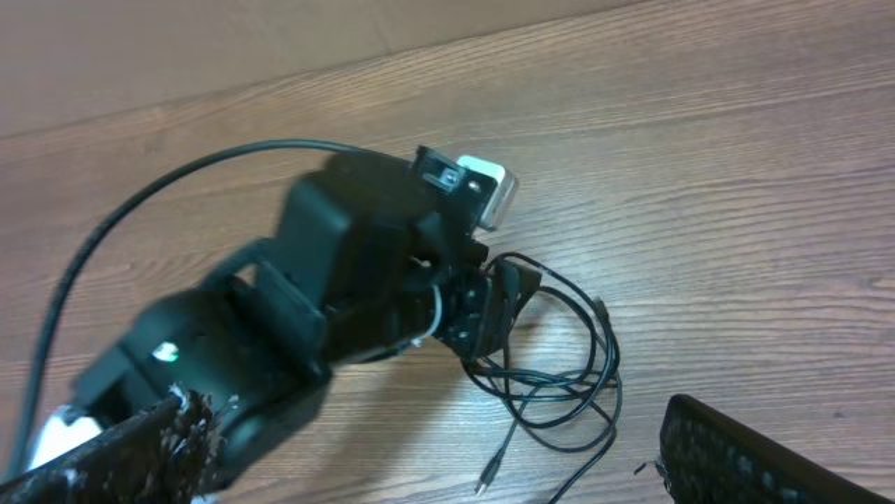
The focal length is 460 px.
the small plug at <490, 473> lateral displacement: right by 1.8 in
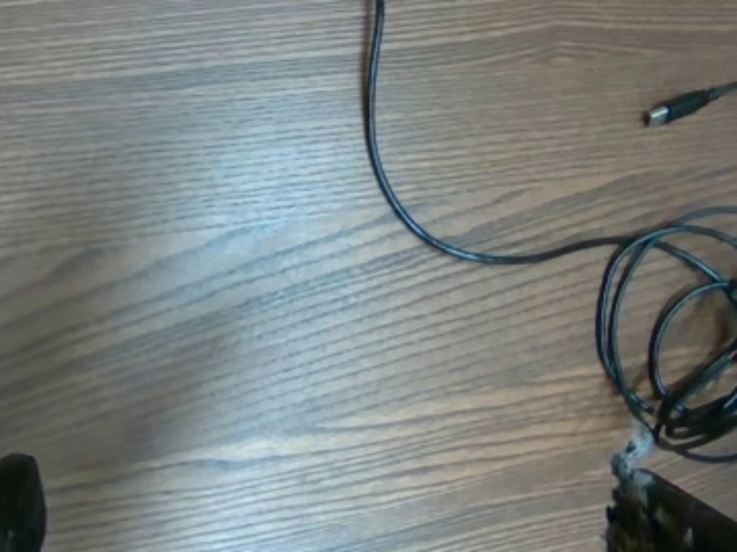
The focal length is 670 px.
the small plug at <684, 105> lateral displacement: right by 9.2 in
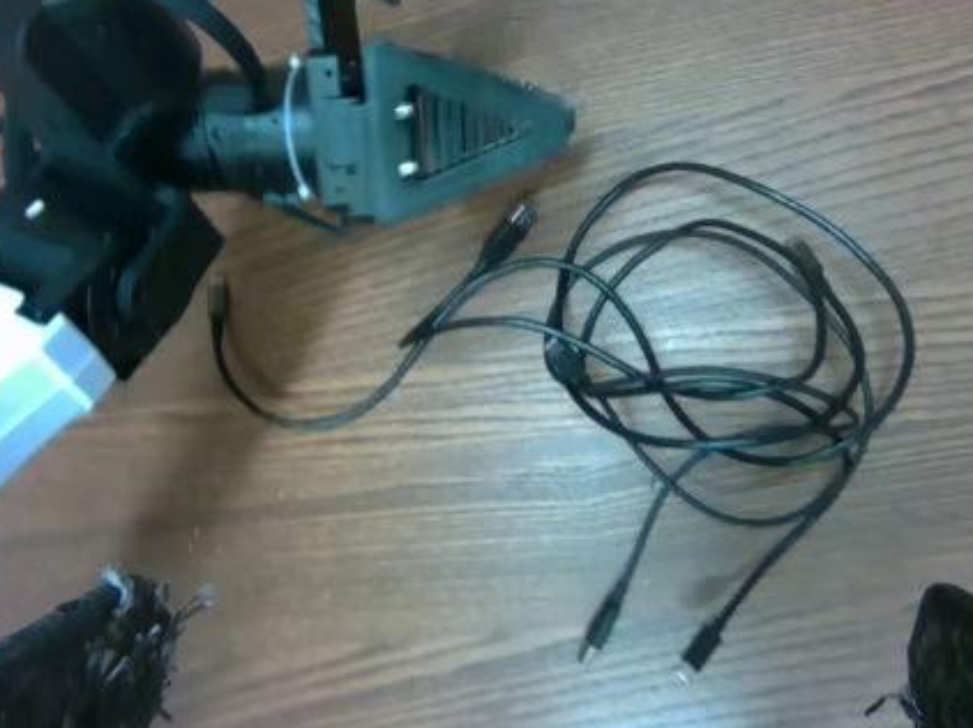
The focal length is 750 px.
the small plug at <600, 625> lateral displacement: right by 1.0 in
